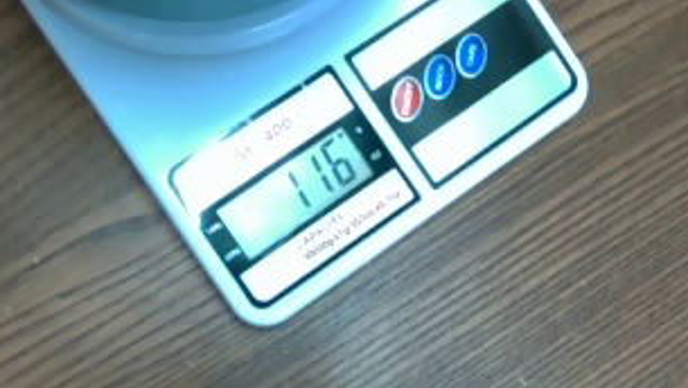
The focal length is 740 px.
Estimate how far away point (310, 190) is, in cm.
24.7
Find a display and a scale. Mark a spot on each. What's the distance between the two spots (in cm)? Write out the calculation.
Display: at (323, 170), depth ≈ 24.8 cm
Scale: at (314, 116), depth ≈ 24.9 cm
Gap in the image plane ≈ 1.9 cm
Depth gap = 24.9 - 24.8 = 0.1 cm
Straight-line distance = √(gap in the image plane² + depth gap²) = √(1.9² + 0.1²) = 1.9 cm
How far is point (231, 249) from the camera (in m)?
0.243
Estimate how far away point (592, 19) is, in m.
0.284
